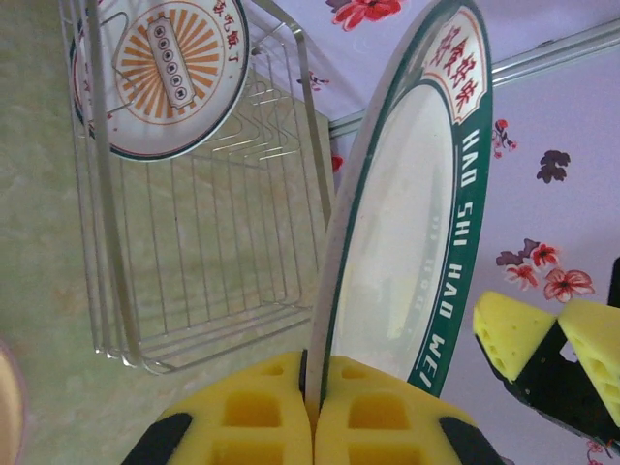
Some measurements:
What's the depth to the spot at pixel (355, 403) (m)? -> The camera is 0.07 meters from the spot at pixel (355, 403).
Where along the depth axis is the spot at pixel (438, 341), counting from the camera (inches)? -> 8 inches or so.
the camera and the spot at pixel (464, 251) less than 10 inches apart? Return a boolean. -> True
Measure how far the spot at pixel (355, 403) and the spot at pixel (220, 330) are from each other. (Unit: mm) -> 434 millimeters
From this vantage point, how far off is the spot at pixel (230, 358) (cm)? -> Maybe 48 centimeters.
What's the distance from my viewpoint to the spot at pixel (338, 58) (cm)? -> 62 centimeters, roughly.
